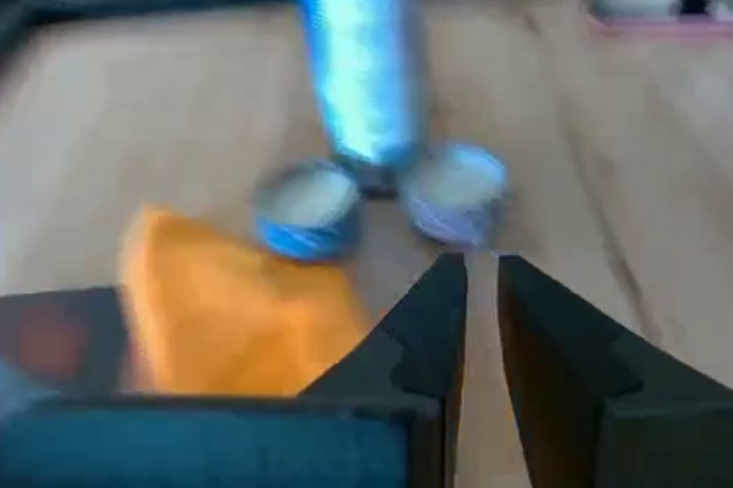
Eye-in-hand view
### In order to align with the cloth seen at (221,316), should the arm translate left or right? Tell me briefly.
Left, I think.

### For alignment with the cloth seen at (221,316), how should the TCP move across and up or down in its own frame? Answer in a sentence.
You'd move 11.6 cm left and 10.9 cm down.

